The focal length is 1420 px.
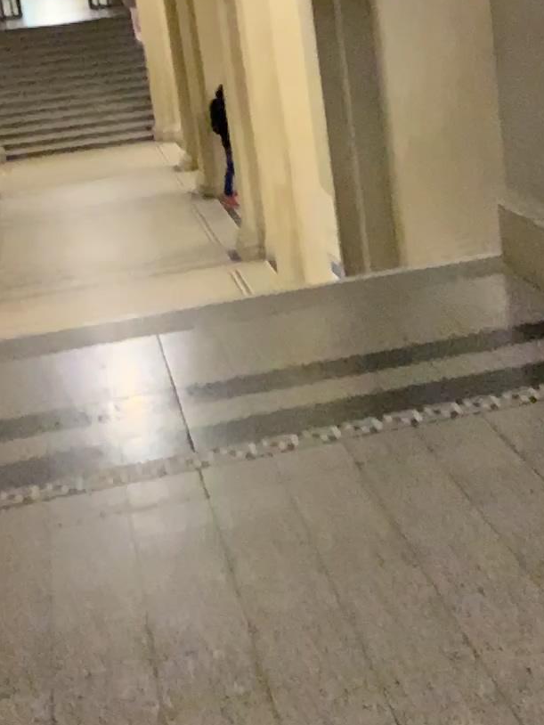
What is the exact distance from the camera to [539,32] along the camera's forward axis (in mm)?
4739

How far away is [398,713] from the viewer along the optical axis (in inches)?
104

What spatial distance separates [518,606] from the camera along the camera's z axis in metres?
2.96

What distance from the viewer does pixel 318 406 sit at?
14.3 feet

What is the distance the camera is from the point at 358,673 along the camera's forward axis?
2800 millimetres

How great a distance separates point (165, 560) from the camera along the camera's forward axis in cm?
344

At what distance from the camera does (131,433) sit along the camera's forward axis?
4.36m

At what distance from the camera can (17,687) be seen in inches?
116

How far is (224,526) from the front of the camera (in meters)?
3.59
